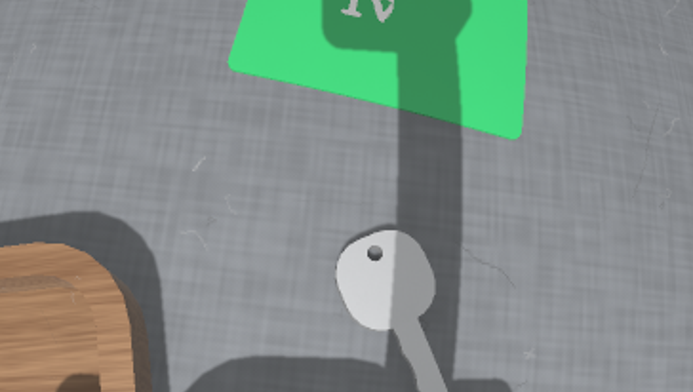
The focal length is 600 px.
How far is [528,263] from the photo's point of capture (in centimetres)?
15.6

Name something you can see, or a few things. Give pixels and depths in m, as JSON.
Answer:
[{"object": "card", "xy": [387, 35], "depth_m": 0.173}, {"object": "key", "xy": [398, 309], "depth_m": 0.144}]

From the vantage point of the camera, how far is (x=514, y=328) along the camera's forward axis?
0.15 metres

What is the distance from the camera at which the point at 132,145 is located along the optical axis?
0.15 m

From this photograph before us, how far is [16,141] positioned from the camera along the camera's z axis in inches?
5.91

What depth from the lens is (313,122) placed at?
0.16 metres

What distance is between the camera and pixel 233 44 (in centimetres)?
16.6

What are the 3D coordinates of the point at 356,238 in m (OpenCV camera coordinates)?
(0.003, 0.011, 0.152)

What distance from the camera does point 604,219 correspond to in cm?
16.3

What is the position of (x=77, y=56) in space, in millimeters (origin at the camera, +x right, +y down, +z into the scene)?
(-78, -43, 161)

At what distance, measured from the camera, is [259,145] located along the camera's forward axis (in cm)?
15.8
